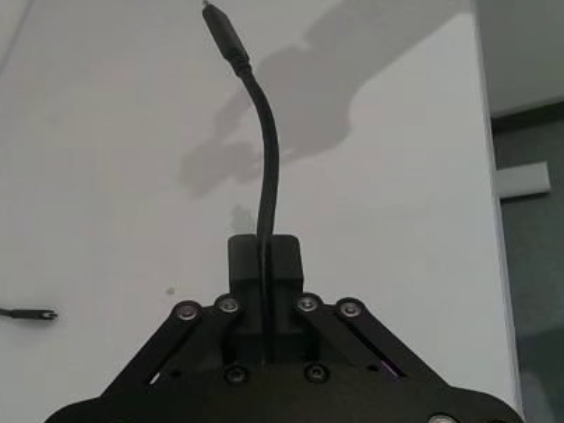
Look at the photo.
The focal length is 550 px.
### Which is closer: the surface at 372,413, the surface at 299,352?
That's the surface at 372,413.

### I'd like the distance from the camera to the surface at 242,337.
I'd estimate 14.7 cm.

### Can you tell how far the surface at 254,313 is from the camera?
Roughly 15.1 cm from the viewpoint.

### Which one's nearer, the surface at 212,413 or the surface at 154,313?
It's the surface at 212,413.

